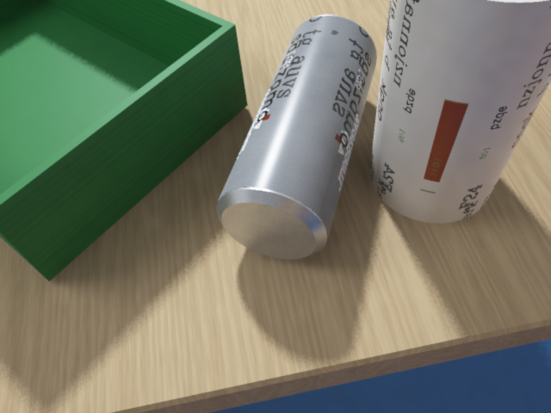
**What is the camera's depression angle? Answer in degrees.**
55

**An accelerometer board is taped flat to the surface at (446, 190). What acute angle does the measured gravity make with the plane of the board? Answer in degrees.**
1

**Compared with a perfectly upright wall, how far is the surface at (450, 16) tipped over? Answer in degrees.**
1

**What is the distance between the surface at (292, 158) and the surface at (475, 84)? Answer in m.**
0.078

